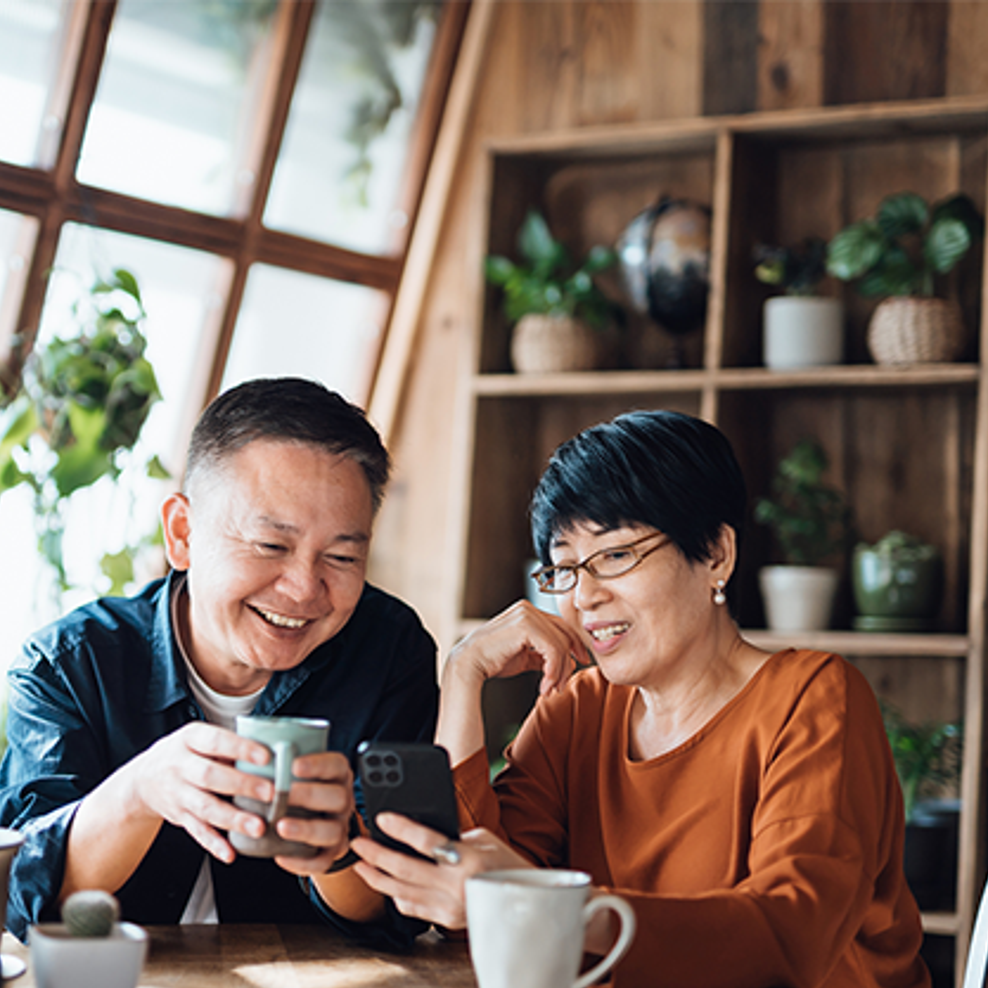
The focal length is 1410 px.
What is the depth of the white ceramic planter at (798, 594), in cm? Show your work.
Edge pixels: (759, 582), (838, 582)
True size ~ 18.6 cm
Size in pixels = 838 - 759 = 79 px
Distance = focal length * true size / size in pixels = 1410 * 18.6 / 79 = 332.0 cm
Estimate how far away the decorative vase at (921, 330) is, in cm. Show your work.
Edge pixels: (867, 331), (964, 331)
True size ~ 21.9 cm
Size in pixels = 964 - 867 = 97 px
Distance = focal length * true size / size in pixels = 1410 * 21.9 / 97 = 318.3 cm
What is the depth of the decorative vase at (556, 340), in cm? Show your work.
Edge pixels: (512, 334), (614, 334)
True size ~ 25.9 cm
Size in pixels = 614 - 512 = 102 px
Distance = focal length * true size / size in pixels = 1410 * 25.9 / 102 = 358.0 cm
